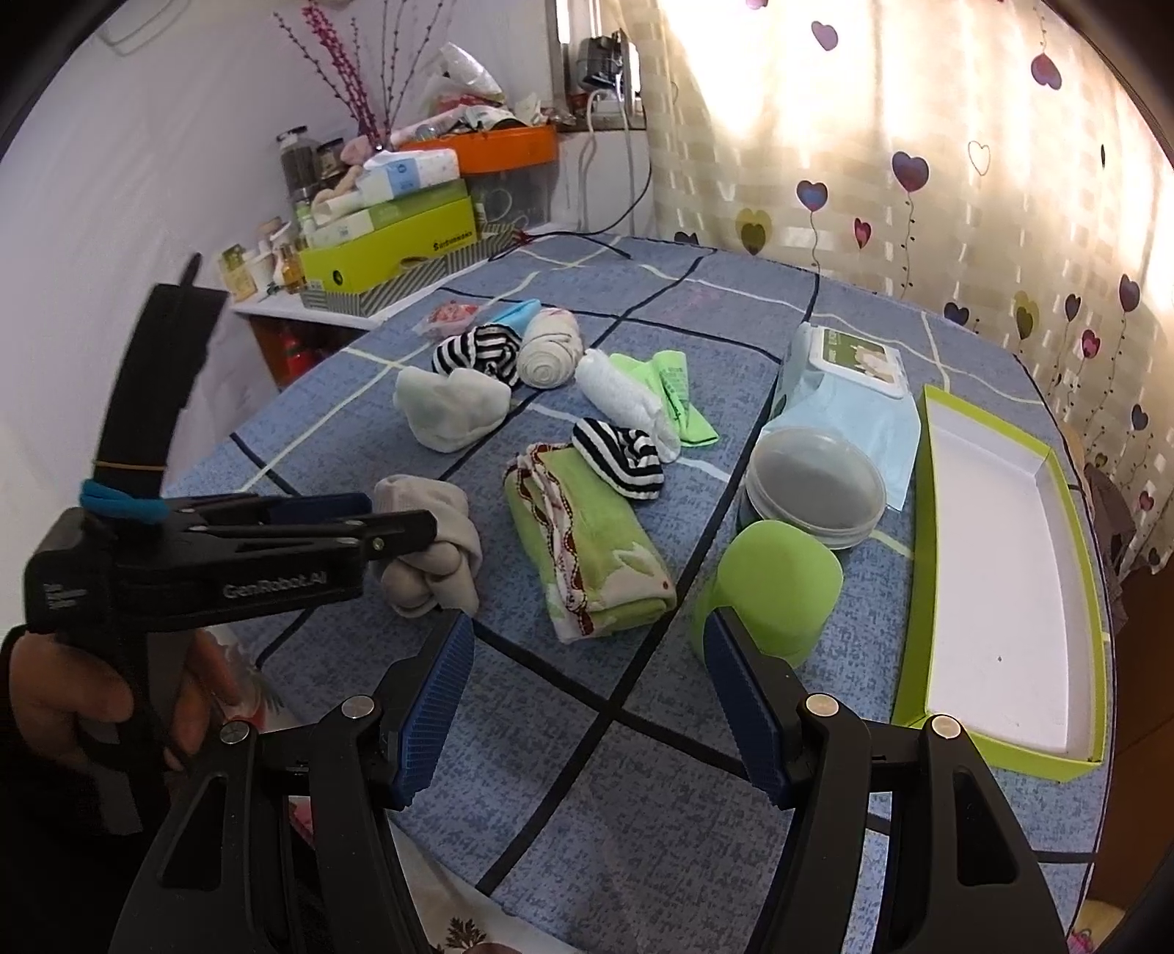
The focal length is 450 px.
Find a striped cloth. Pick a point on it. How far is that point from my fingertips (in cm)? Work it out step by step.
Where the fingertips would meet: at (589, 623), depth: about 12.9 cm
Striped cloth: at (621, 455), depth: about 22.7 cm
Forward = object depth - fingertip depth = 22.7 - 12.9 = 9.8 cm
Right of the fingertips: about 1.7 cm
Down from the fingertips: about -5.9 cm
Straight-line distance = sqrt(forward^2 + right^2 + down^2) = sqrt(9.8^2 + 1.7^2 + (-5.9)^2) = 11.6 cm
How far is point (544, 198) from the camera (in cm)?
76.3
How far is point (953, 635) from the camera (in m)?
0.181
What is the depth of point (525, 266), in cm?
55.8
